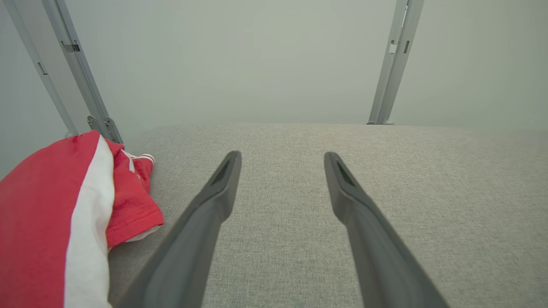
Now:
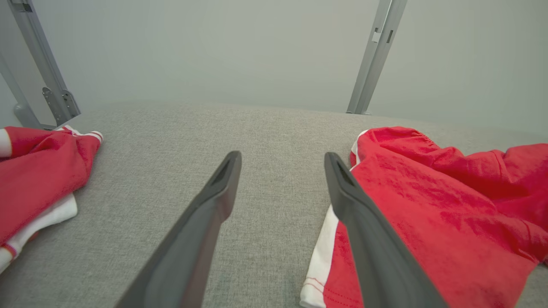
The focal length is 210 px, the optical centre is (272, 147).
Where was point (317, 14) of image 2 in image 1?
[333, 33]
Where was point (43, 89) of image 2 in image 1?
[88, 117]
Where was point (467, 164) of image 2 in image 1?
moved
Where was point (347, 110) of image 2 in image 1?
[369, 121]
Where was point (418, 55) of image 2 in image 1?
[437, 63]
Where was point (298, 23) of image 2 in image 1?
[316, 43]
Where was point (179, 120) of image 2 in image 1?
[218, 141]
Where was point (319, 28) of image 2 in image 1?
[336, 46]
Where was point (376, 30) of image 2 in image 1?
[392, 42]
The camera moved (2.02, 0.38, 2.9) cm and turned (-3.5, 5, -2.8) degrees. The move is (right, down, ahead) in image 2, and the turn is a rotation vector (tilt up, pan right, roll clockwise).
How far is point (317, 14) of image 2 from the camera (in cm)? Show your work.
In image 1: (333, 33)
Lens distortion: small
Without the rotation = (333, 33) rotated by (3.5, -5, 2.8) degrees = (321, 21)
Parallax in y = 21 - 14 = 7 px, too small to triangulate
Depth by eye ~ 56.6 cm
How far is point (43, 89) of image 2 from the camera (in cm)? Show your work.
In image 1: (88, 117)
Lens distortion: too large to triangulate
Depth by eye ~ 66.5 cm
